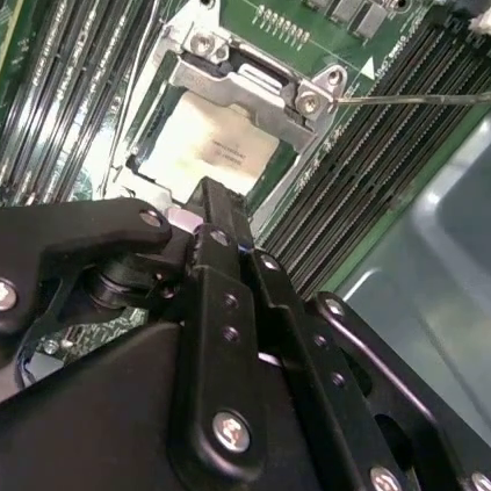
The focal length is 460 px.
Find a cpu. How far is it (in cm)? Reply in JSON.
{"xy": [212, 147], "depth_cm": 18.2}
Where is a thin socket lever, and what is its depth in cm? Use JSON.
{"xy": [428, 99], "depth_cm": 17.8}
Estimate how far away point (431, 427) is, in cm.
9.1
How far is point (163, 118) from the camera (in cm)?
18.0
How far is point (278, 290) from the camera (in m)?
0.114
